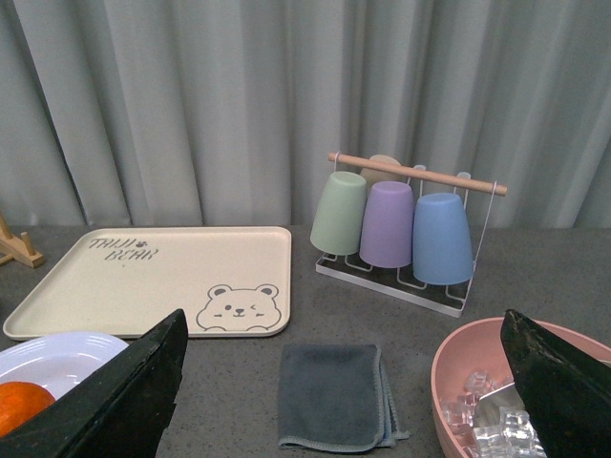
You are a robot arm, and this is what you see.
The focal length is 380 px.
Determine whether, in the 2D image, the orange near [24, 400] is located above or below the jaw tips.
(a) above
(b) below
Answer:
b
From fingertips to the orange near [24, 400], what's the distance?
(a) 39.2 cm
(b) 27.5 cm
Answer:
a
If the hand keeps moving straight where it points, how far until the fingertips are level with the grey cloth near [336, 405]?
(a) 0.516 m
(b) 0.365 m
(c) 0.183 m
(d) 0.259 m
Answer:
c
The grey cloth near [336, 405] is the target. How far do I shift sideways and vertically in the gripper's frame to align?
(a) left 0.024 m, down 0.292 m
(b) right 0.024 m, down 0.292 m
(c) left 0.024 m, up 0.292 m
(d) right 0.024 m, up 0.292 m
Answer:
b
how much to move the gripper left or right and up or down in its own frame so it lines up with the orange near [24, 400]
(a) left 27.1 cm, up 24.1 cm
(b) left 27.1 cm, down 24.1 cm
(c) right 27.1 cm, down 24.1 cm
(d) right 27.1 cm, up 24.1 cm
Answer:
b
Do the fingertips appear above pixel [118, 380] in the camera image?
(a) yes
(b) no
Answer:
a
